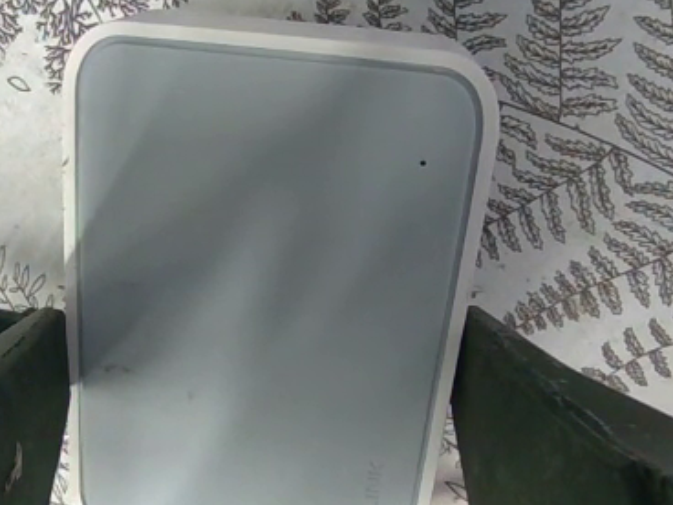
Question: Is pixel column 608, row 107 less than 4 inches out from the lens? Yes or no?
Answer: no

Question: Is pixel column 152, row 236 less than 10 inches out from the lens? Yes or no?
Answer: yes

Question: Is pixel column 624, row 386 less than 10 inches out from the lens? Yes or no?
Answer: yes

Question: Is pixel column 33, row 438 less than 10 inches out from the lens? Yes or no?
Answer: yes

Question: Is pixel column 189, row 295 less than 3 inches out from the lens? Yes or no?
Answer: no

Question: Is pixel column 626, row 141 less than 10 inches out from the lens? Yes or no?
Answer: yes

